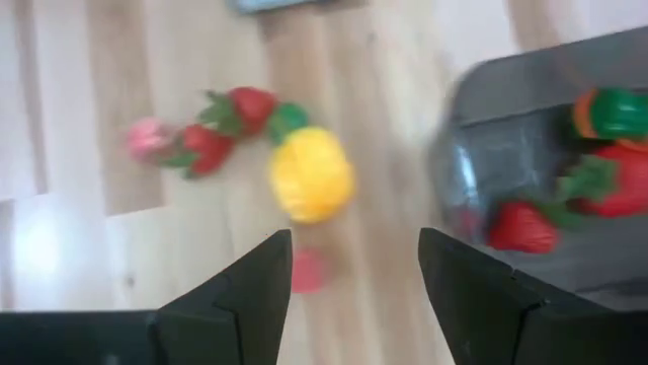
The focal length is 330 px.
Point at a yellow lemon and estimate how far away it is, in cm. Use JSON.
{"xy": [311, 170], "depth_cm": 18.5}
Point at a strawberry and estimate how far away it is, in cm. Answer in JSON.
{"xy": [522, 232], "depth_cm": 15.3}
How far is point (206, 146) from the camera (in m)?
0.209
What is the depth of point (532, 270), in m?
0.210
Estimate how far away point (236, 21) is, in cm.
24.4
